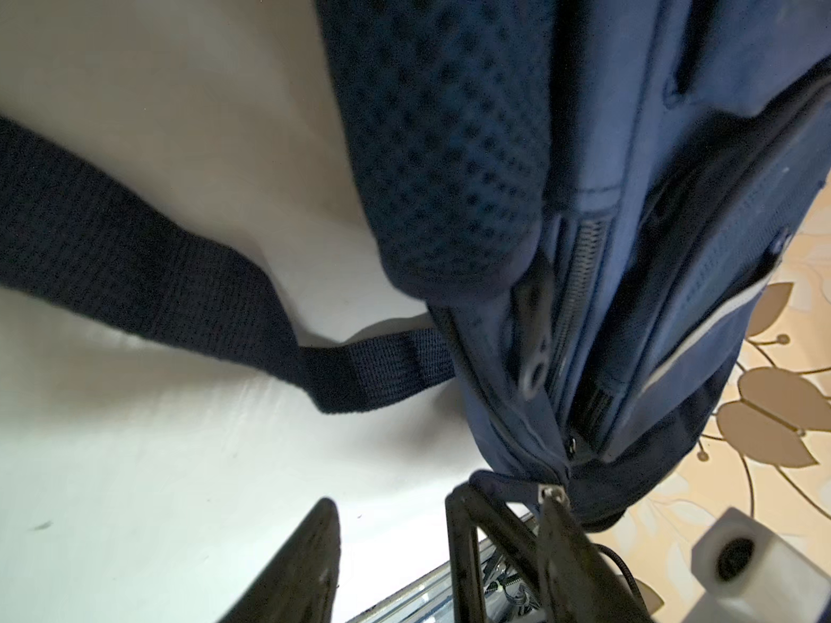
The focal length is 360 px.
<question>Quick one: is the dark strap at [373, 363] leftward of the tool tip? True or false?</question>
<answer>true</answer>
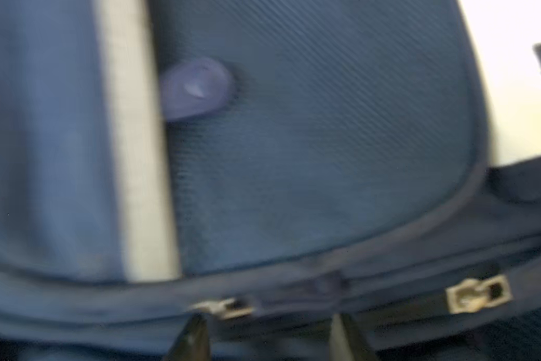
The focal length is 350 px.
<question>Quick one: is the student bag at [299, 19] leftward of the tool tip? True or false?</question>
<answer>false</answer>
